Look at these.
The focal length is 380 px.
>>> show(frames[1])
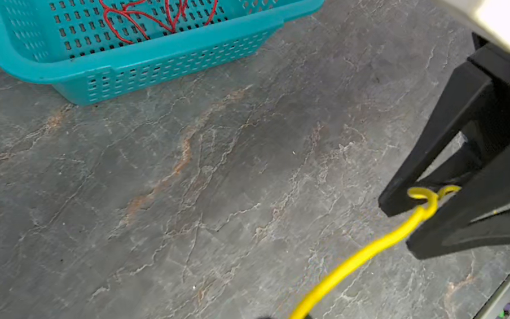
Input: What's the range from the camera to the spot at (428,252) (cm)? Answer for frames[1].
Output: Approx. 18.0 cm.
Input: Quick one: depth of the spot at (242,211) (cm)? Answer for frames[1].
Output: Approx. 35.0 cm.
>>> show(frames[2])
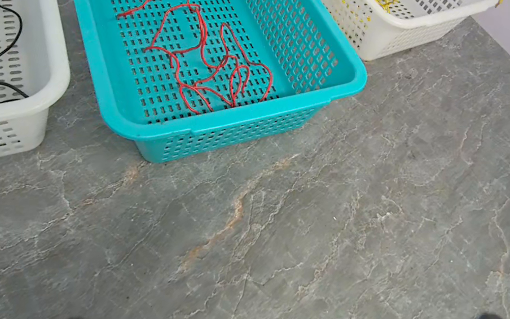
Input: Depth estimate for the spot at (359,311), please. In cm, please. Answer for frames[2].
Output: Approx. 37.6 cm.
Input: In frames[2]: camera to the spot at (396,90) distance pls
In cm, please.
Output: Approx. 54.6 cm.
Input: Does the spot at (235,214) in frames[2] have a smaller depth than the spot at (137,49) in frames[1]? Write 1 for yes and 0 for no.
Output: 0
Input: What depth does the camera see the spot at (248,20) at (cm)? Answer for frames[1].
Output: Approx. 29.4 cm.
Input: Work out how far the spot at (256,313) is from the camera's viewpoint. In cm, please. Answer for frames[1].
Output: Approx. 32.4 cm.
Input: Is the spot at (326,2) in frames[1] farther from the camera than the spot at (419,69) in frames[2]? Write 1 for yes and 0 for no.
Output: 0
